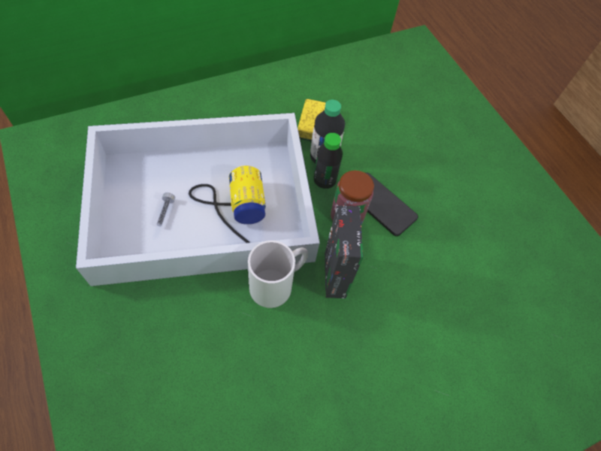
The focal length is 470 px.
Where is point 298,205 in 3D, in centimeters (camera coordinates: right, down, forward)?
(-0.4, -3.9, 92.9)

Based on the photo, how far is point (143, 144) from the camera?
952 millimetres

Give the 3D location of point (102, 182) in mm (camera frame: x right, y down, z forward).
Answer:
(-384, -84, 915)

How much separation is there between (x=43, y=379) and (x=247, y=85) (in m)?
0.723

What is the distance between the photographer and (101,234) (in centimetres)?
87.0

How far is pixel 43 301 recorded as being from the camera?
0.805 meters

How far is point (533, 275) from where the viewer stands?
89.8cm

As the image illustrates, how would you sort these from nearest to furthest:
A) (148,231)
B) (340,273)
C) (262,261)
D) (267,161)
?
1. (340,273)
2. (262,261)
3. (148,231)
4. (267,161)

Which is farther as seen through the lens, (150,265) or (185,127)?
(185,127)

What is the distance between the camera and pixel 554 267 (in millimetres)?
909

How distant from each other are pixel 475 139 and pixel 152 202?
27.96 inches

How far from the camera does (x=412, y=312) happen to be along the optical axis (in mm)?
843

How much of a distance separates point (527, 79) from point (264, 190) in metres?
1.929

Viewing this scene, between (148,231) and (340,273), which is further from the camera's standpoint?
(148,231)

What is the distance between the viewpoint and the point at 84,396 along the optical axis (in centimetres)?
73.4

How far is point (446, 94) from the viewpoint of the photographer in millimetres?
1124

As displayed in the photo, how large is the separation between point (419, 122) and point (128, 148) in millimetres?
635
